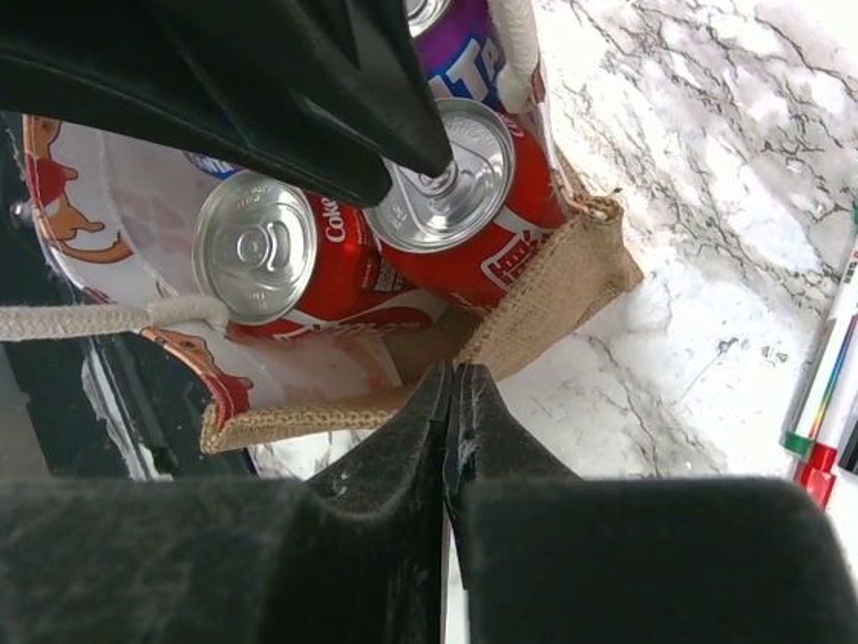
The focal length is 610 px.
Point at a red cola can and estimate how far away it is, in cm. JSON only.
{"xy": [463, 230], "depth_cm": 18.0}
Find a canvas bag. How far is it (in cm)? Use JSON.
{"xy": [117, 200], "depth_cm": 20.5}
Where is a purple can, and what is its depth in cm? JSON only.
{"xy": [449, 23], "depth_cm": 19.5}
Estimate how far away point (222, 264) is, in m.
0.21
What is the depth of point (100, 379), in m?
0.36
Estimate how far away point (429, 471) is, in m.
0.09
